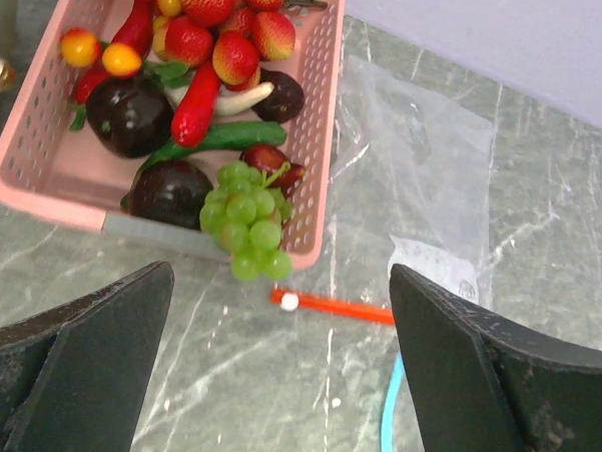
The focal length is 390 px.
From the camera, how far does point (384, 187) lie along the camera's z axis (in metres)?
0.44

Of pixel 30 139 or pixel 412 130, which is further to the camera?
pixel 412 130

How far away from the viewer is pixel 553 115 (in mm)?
625

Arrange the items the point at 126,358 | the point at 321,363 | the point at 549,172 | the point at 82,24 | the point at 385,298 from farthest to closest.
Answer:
1. the point at 549,172
2. the point at 385,298
3. the point at 321,363
4. the point at 82,24
5. the point at 126,358

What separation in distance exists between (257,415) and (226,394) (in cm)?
3.1

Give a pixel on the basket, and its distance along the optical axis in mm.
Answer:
(322, 102), 342 mm

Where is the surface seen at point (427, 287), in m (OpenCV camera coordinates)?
(0.038, 0.018, 0.119)

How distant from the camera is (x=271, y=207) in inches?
9.90

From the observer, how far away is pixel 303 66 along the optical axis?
1.354ft

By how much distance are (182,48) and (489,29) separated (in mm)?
406

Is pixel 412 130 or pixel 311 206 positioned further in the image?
pixel 412 130

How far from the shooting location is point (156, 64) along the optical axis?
0.30 metres

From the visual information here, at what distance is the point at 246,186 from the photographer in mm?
276

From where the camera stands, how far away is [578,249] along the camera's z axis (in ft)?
1.82

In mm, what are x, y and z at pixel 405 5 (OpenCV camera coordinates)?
(128, -270, 478)

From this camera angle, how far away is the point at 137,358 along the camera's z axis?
122mm

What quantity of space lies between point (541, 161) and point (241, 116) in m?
0.46

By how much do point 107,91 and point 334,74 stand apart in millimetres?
183
